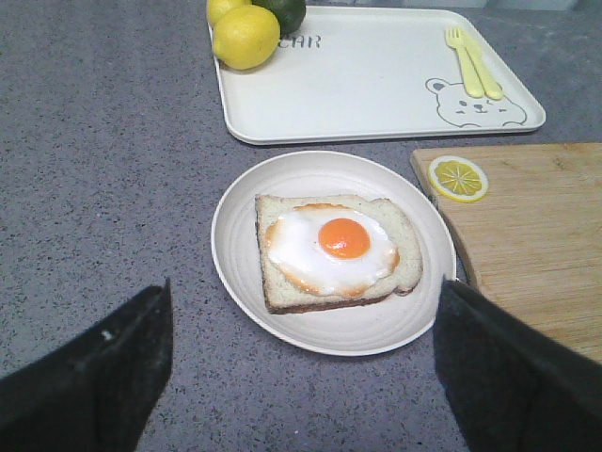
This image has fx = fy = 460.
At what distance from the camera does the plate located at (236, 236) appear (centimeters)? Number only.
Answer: 38.5
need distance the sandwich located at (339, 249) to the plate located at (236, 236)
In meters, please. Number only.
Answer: 0.087
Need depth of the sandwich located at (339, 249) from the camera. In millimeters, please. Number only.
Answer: 365
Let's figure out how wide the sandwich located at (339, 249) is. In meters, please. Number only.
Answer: 0.133
